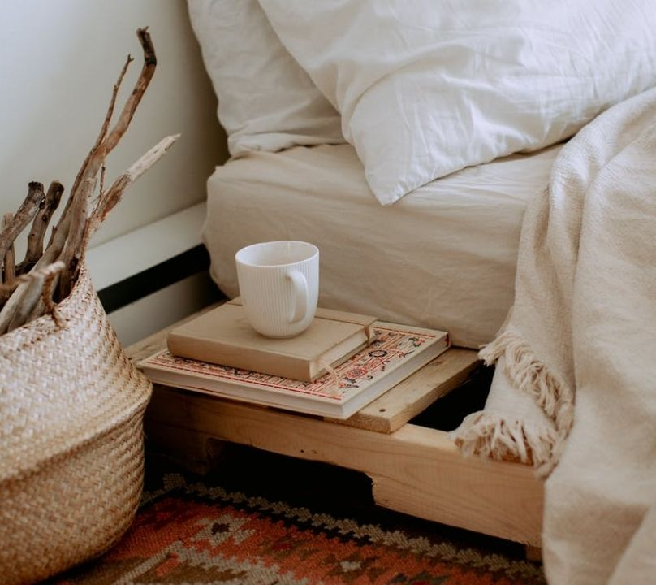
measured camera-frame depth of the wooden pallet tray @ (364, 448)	5 ft.
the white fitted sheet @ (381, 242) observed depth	5 ft.
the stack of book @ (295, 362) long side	1 ft.
